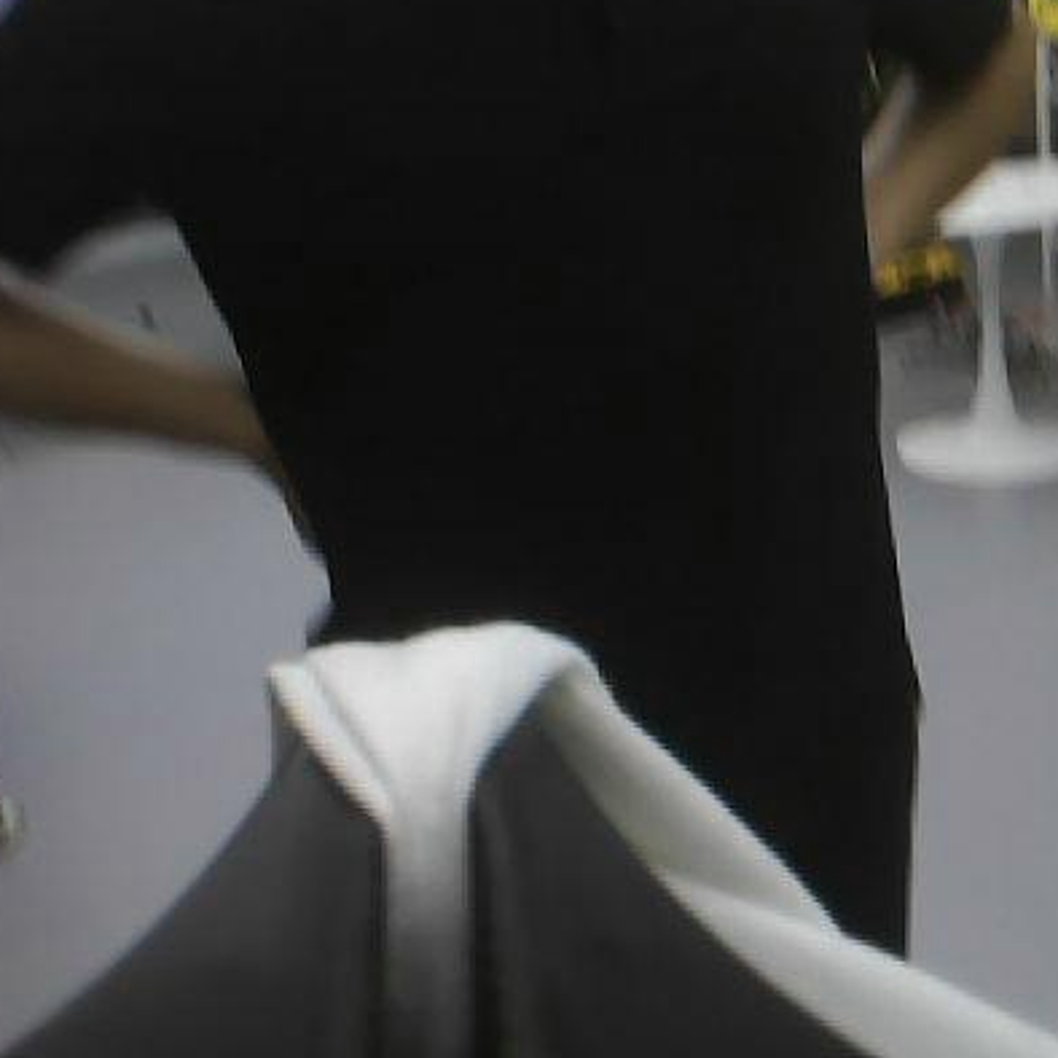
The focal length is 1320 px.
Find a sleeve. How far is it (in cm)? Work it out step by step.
Location: (46, 140)
Endpoints: (1, 21), (163, 175)
Apparent size = sqrt((163 - 1)**2 + (175 - 21)**2) = 224 px
Physical size ~ 11.1 cm
Distance = focal length * physical size / apparent size = 1320 * 11.1 / 224 = 65.4 cm
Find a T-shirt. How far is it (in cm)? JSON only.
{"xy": [495, 130], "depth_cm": 61.0}
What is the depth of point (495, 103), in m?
0.610
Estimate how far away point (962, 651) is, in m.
2.491
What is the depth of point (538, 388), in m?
0.637
